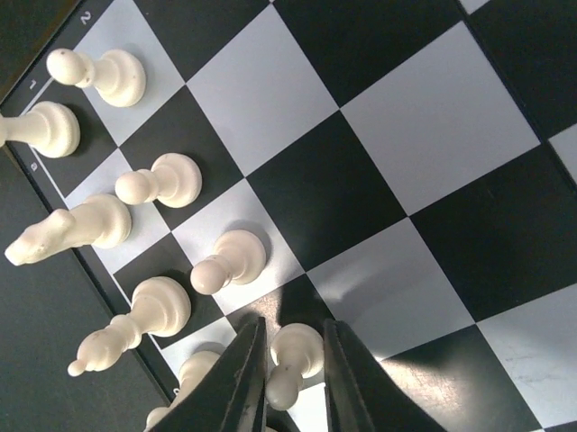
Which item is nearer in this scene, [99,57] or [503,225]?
[503,225]

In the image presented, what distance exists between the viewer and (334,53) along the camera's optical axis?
3.32 inches

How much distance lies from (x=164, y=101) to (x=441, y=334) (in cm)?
9.9

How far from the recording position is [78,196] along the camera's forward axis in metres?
0.120

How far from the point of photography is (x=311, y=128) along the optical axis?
0.295 ft

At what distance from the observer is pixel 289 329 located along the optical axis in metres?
0.099

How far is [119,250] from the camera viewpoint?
11.9cm

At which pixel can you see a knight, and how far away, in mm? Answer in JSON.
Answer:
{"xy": [72, 231], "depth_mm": 98}

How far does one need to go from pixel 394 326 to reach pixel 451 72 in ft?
0.209

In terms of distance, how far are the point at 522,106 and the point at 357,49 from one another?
0.125 ft

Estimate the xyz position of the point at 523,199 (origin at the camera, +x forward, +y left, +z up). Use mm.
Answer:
(78, -53, 4)

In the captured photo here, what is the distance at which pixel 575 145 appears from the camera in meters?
0.073

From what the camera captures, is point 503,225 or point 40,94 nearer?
point 503,225

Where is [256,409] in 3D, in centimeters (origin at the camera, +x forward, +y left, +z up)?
(7.5, 0.6, -4.1)

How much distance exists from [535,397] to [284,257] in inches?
2.82

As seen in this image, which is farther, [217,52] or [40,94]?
[40,94]

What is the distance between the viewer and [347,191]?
0.296 ft

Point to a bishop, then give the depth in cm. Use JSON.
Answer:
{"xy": [135, 321], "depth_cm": 10.0}

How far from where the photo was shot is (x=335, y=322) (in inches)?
3.40
